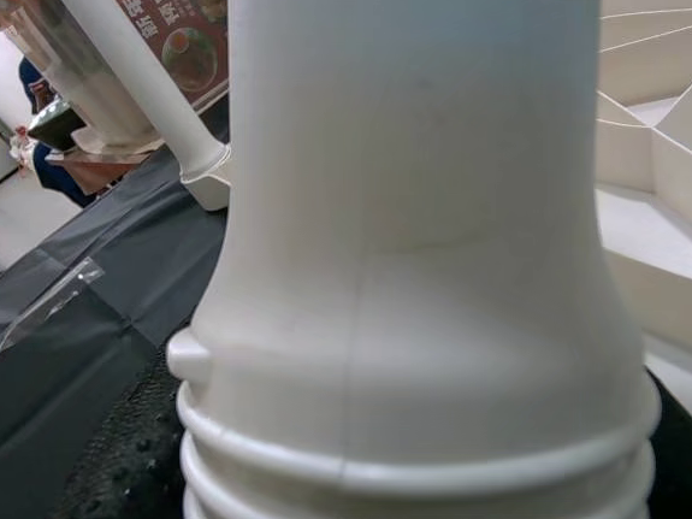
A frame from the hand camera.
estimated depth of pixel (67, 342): 35.4 centimetres
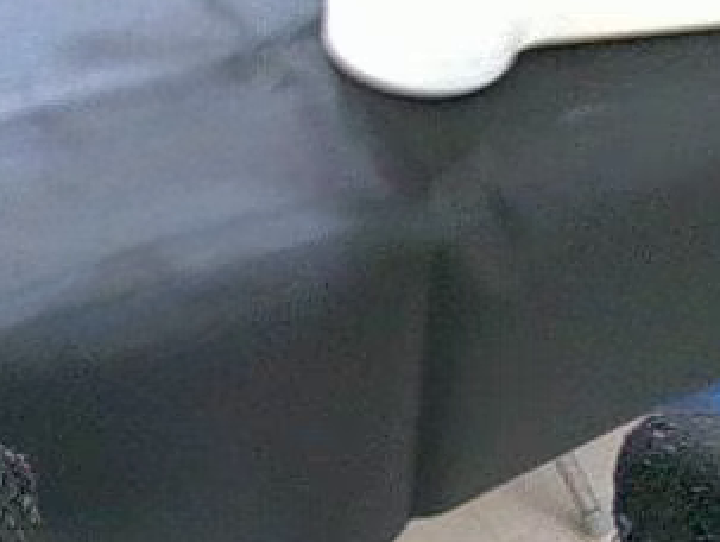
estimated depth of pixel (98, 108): 26.7 centimetres
